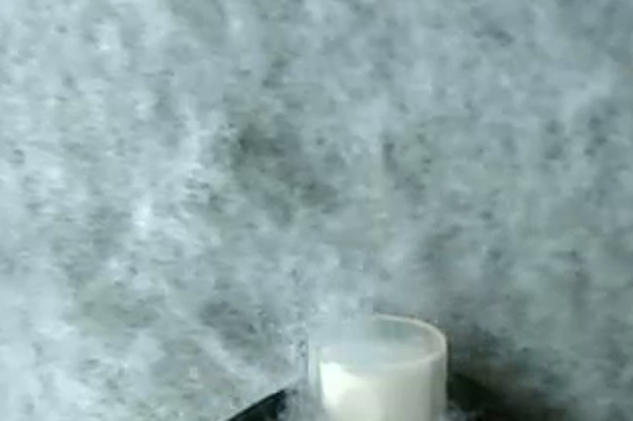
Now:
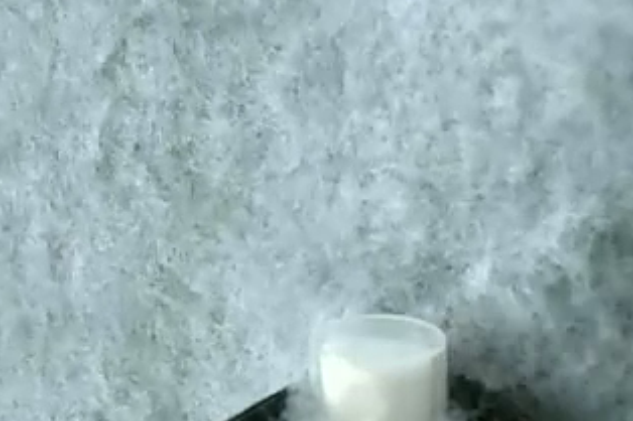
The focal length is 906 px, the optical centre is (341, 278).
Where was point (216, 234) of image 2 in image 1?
out of view
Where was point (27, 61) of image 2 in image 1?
out of view
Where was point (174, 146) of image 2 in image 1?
out of view
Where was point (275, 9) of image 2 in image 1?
out of view
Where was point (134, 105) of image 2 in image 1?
out of view
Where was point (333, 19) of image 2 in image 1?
out of view
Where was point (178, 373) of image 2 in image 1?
out of view
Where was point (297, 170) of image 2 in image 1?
out of view
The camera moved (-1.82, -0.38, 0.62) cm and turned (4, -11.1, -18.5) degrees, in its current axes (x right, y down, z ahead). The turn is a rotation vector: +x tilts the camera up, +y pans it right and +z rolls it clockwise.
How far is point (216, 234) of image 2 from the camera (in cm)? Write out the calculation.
Match in image 1: out of view, so can't triangulate
Depth ≈ 16.2 cm
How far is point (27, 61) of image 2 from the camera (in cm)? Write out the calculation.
Match in image 1: out of view, so can't triangulate
Depth ≈ 19.1 cm
